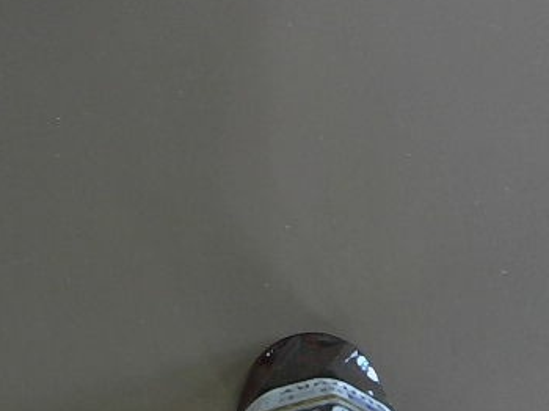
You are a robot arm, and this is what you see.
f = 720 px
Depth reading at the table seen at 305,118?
Around 34.9 cm

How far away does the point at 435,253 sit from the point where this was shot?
Around 34.5 cm

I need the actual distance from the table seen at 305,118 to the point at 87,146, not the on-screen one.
Around 10.7 cm

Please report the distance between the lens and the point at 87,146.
Around 35.2 cm

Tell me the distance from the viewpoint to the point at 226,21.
Around 35.1 cm

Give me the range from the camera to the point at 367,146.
Around 34.7 cm

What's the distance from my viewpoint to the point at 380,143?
Around 34.7 cm

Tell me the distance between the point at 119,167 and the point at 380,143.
Around 12.6 cm

